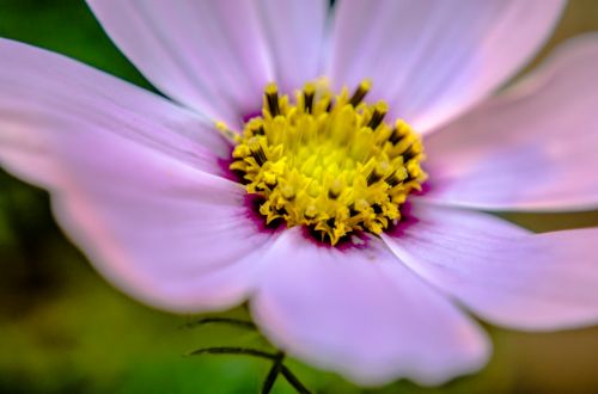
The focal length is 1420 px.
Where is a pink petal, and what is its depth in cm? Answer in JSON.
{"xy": [361, 314], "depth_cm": 8.2}
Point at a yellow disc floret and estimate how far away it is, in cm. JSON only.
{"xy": [329, 160], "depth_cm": 10.5}
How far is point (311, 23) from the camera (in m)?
0.114
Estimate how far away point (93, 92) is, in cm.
9.6
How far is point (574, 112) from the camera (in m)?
0.111
